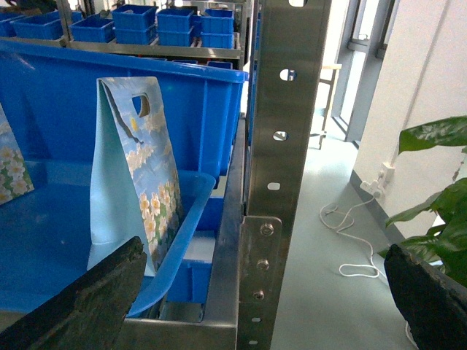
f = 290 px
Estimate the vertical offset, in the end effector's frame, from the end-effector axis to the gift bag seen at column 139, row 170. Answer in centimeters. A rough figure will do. Move the gripper 4 cm down.
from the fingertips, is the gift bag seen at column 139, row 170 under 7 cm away no
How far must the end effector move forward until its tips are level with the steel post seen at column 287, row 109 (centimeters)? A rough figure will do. Around 16 cm forward.
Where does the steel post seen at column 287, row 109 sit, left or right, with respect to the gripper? Right!
